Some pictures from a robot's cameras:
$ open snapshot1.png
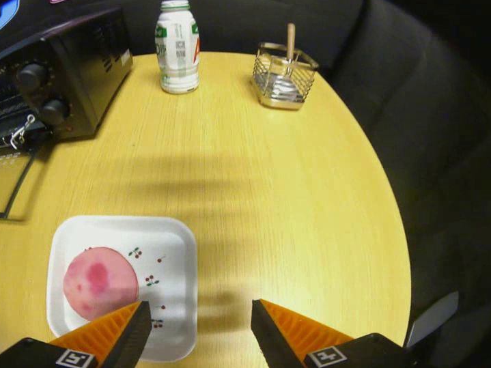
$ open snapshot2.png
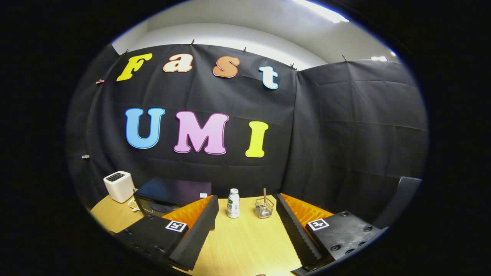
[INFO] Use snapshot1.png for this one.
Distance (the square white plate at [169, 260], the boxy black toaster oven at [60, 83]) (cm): 24.4
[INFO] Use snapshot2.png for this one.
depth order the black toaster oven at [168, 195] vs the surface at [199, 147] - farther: surface at [199, 147]
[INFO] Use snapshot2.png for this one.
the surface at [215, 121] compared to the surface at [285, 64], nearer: surface at [215, 121]
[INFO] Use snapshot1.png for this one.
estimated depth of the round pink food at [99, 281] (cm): 15.1
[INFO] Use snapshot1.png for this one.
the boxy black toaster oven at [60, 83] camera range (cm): 14.9
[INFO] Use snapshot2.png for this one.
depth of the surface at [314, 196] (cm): 93.9
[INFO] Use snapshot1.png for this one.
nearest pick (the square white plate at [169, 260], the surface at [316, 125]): square white plate at [169, 260]
